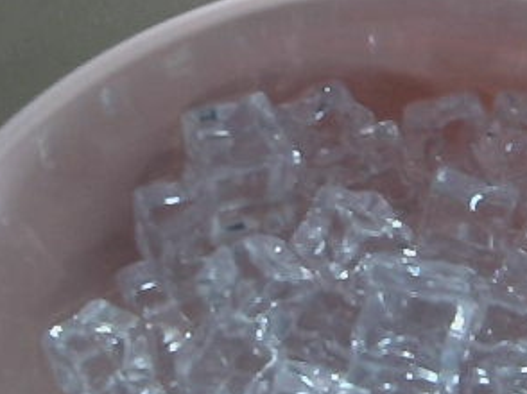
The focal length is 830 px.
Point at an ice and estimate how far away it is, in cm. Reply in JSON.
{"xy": [348, 226], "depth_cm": 18.9}
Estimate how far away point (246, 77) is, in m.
0.173
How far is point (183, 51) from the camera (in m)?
0.141
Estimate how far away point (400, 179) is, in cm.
19.0
